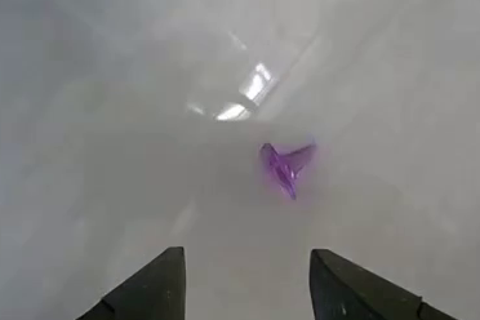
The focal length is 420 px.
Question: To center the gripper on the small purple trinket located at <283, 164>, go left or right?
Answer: right

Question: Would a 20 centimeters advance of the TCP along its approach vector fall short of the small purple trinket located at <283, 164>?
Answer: No.

